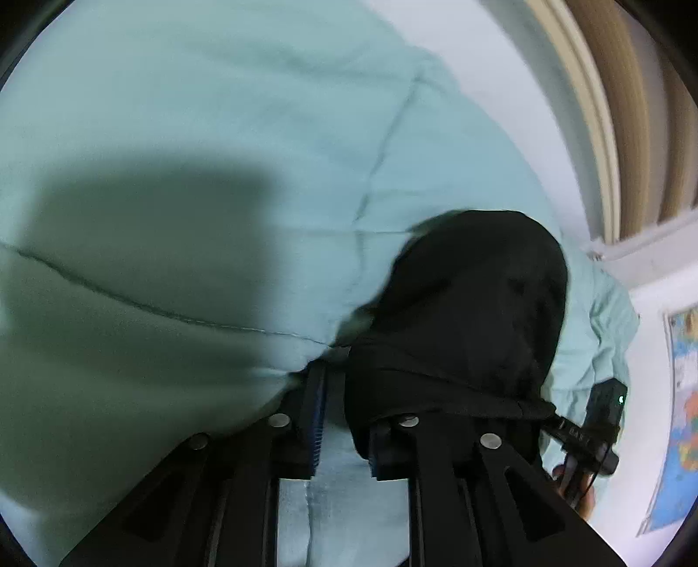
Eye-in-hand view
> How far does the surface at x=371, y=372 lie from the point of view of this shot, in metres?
0.099 m
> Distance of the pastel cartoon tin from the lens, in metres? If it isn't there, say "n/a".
n/a
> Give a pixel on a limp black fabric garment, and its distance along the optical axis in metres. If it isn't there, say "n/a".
x=471, y=305, 0.124 m
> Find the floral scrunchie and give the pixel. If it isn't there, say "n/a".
n/a
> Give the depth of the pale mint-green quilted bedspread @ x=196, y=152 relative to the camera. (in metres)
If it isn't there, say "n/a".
0.072 m
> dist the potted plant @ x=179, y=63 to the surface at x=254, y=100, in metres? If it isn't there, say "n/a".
n/a
